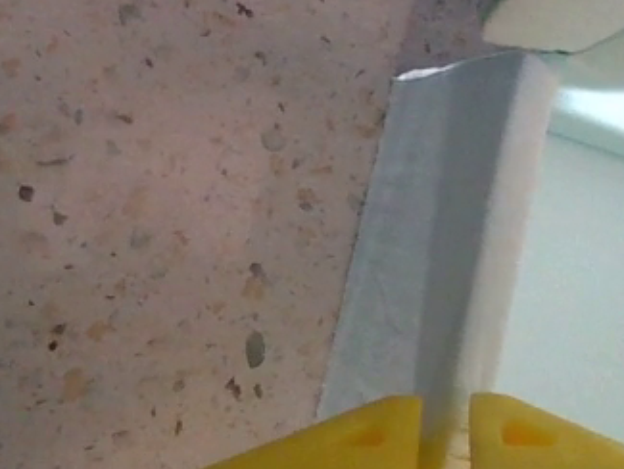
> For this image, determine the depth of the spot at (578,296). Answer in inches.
6.0in
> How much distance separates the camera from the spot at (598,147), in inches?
5.8in
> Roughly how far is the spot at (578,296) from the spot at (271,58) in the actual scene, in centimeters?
8.1cm
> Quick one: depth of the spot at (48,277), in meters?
0.112m
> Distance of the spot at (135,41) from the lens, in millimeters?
111mm
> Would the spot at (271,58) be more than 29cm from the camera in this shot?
nope
